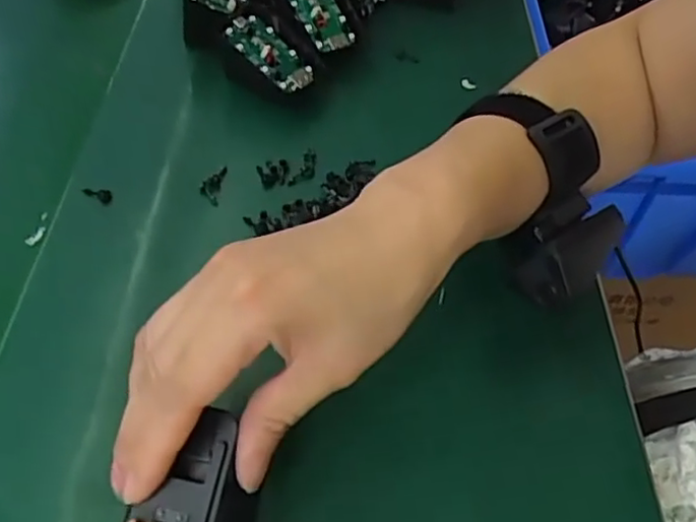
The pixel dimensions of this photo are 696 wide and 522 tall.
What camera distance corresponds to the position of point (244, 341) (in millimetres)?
221

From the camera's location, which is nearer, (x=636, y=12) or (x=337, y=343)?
(x=337, y=343)

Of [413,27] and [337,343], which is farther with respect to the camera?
[413,27]

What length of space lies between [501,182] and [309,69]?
0.197m

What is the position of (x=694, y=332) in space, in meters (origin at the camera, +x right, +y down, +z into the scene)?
(0.480, 0.099, 0.921)

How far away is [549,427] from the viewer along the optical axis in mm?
315

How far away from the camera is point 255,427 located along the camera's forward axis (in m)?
0.248

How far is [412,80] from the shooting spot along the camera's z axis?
46.9 cm

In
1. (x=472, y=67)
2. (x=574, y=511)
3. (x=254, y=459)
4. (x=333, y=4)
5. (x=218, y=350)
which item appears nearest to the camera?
(x=218, y=350)

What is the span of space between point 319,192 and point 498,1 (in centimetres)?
29.0

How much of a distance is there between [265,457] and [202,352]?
0.055m

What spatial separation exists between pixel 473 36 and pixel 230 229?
0.287 meters

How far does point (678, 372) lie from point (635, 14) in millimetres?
193

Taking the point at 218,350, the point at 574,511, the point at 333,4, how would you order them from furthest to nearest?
1. the point at 333,4
2. the point at 574,511
3. the point at 218,350

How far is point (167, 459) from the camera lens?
22.9 centimetres

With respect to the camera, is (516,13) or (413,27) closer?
(413,27)

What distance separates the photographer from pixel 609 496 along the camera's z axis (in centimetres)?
29.9

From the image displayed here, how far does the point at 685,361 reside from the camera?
0.376m

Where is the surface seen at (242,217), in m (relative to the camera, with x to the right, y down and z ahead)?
(-0.059, -0.024, 0.370)

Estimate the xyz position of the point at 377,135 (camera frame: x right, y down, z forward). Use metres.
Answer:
(0.021, -0.088, 0.464)

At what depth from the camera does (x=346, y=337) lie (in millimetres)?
236

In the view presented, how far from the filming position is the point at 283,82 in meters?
0.417

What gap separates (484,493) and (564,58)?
0.714 ft
